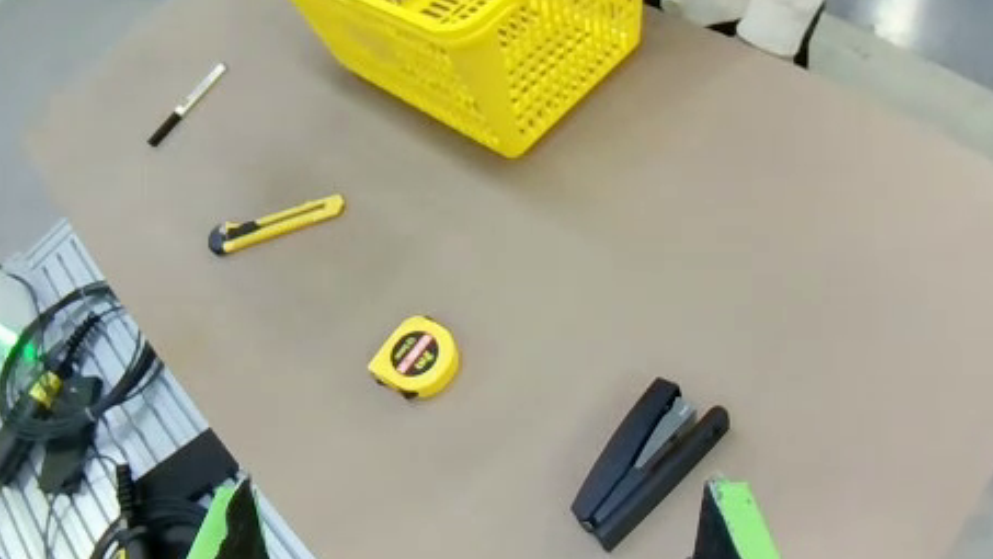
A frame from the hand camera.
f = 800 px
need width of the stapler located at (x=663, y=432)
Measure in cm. Close to 5.3 cm.
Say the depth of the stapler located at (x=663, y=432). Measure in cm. 51.2 cm or so.
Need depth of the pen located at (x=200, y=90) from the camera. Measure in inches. Approximately 36.7 in.
